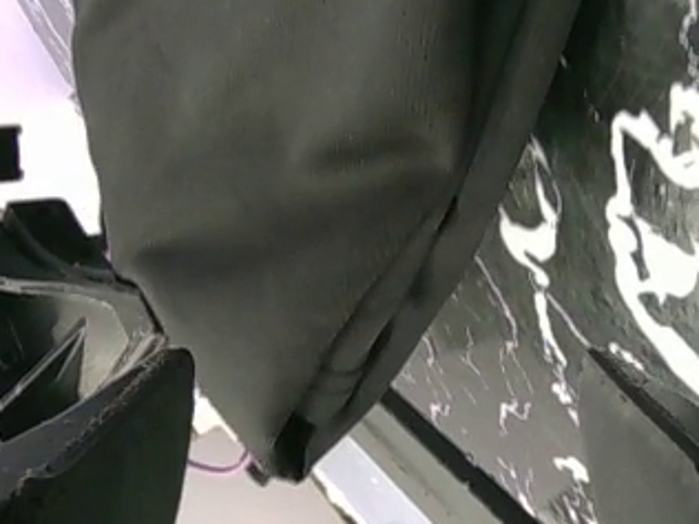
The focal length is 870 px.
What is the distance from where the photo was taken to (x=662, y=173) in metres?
0.145

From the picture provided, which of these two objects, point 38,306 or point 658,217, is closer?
point 658,217

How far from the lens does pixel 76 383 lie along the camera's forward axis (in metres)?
0.266

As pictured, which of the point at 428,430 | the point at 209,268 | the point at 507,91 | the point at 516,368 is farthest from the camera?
the point at 428,430

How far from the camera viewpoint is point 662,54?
0.416 ft

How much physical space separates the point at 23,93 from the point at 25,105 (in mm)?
11

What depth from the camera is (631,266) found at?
0.561ft

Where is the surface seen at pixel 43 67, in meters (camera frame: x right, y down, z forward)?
(-0.290, -0.185, 0.834)

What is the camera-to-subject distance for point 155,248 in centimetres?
20.7

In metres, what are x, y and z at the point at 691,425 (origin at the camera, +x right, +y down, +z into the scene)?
(0.041, 0.020, 0.102)

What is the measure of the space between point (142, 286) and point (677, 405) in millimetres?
144

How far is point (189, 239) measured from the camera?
7.79 inches

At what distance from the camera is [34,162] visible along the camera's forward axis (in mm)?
874

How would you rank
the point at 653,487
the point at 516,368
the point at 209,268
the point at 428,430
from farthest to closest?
the point at 428,430, the point at 516,368, the point at 209,268, the point at 653,487

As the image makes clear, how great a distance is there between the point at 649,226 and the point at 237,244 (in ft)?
0.277

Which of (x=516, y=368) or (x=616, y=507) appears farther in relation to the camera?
(x=516, y=368)

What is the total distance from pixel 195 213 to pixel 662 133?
0.102 meters

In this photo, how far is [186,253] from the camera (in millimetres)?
199

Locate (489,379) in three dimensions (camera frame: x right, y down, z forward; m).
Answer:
(0.047, 0.039, 0.290)

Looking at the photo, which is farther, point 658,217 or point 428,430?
point 428,430

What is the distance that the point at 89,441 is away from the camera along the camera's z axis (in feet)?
0.332

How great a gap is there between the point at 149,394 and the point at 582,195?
0.094 m
